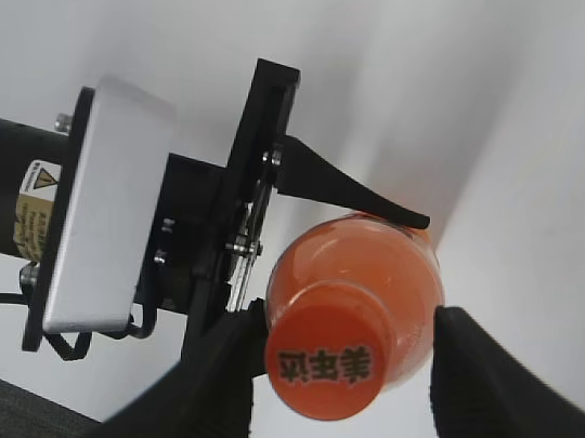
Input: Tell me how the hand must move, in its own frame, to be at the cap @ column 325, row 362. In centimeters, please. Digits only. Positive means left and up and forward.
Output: 0.4, -0.4, 0.1
